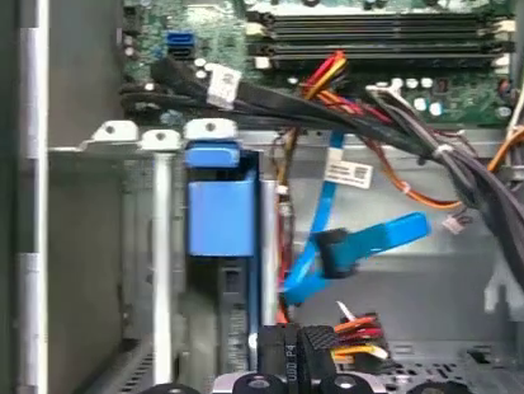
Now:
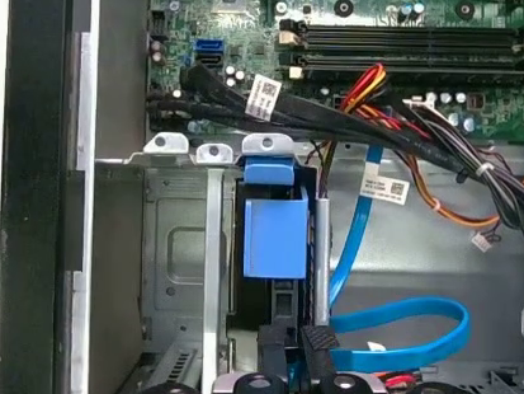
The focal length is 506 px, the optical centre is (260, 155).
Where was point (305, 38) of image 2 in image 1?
[272, 29]
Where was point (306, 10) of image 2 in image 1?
[274, 2]
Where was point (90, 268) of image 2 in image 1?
[46, 254]
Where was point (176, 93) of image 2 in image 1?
[149, 86]
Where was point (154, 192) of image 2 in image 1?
[132, 183]
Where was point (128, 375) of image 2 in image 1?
[108, 360]
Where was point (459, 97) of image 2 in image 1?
[425, 82]
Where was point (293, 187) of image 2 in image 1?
[239, 170]
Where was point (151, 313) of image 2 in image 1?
[132, 300]
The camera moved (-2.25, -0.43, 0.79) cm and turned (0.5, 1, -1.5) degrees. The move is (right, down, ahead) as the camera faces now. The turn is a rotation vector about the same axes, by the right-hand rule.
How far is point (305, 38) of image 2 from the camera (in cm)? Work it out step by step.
Same point in image 1: (272, 29)
Lens distortion: small
Without the rotation = (272, 29) rotated by (-0.5, -1, 1.5) degrees = (266, 34)
Parallax in x = 266 - 305 = -39 px
Pixels from centre = 266 - 260 = 6 px
Depth = (focal length * move right - pixels from centre * move ahead) / parallax = (506 * (-2.25) - 6 * 0.79) / (-39) = (-1138.5 - 4.74) / (-39) = -1143.24 / (-39) = 29.3 cm
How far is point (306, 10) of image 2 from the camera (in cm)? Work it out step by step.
Same point in image 1: (274, 2)
Lens distortion: small
Without the rotation = (274, 2) rotated by (-0.5, -1, 1.5) degrees = (269, 7)
Parallax in x = 269 - 306 = -37 px
Pixels from centre = 269 - 260 = 9 px
Depth = (focal length * move right - pixels from centre * move ahead) / parallax = (506 * (-2.25) - 9 * 0.79) / (-37) = (-1138.5 - 7.11) / (-37) = -1145.61 / (-37) = 31.0 cm
